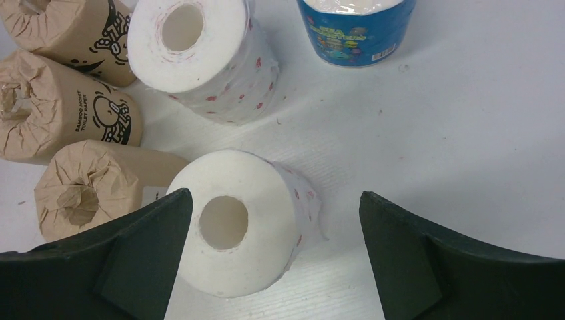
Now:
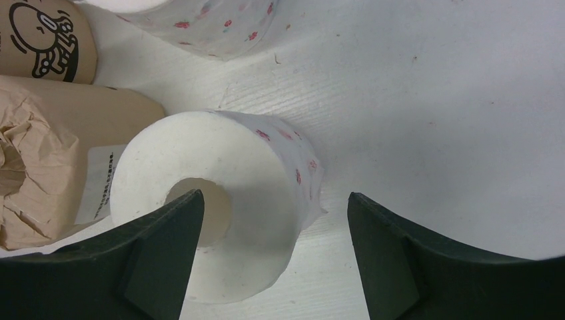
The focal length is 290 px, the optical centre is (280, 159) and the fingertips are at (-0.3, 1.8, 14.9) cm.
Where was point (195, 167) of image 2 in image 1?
[222, 188]
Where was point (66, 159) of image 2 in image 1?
[129, 193]
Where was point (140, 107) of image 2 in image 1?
[176, 162]
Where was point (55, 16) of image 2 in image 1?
[118, 103]
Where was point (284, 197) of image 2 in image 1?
[286, 204]
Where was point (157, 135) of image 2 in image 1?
[195, 168]
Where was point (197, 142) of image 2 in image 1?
[224, 170]
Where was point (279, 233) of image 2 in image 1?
[284, 233]
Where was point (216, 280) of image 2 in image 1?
[240, 274]
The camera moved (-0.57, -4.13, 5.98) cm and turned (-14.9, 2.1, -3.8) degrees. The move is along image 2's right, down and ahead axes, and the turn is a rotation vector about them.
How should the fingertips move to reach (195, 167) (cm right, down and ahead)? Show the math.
Match in image 1: (222, 188)
Lens distortion: small
Corrected for the turn = (222, 188) rotated by (14.9, -2.1, 3.8) degrees = (211, 108)
Parallax in y = 108 - 167 = -59 px
Pixels from centre = 108 - 159 = -51 px
Depth = (focal length * move down - pixels from centre * move ahead) / parallax = (290 * (-4.13) - (-51) * 5.98) / (-59) = (-1197.7 - (-304.98)) / (-59) = -892.72 / (-59) = 15.1 cm
Right of the camera = (x - centre x) * depth / focal length = (195 - 280) * 15.1 / 290 = -4.4 cm
Down from the camera = (y - centre y) * depth / focal length = (167 - 159) * 15.1 / 290 = 0.4 cm
Offset = (right, down, depth) - fingertips = (-4.4, 0.4, 15.1) - (-0.3, 1.8, 14.9) = (-4.1, -1.4, 0.2) cm
Between the fingers? maybe
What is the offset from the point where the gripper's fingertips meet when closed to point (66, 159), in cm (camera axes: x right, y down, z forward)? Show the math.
Match in image 1: (129, 193)
Lens distortion: small
Corrected for the turn = (129, 193) rotated by (14.9, -2.1, 3.8) degrees = (114, 106)
Parallax in y = 106 - 159 = -53 px
Pixels from centre = 106 - 159 = -53 px
Depth = (focal length * move down - pixels from centre * move ahead) / parallax = (290 * (-4.13) - (-53) * 5.98) / (-53) = (-1197.7 - (-316.94)) / (-53) = -880.76 / (-53) = 16.6 cm
Right of the camera: about -12.4 cm
Down from the camera: about 0.0 cm
Offset = (right, down, depth) - fingertips = (-12.4, 0.0, 16.6) - (-0.3, 1.8, 14.9) = (-12.1, -1.8, 1.7) cm
Between the fingers? no
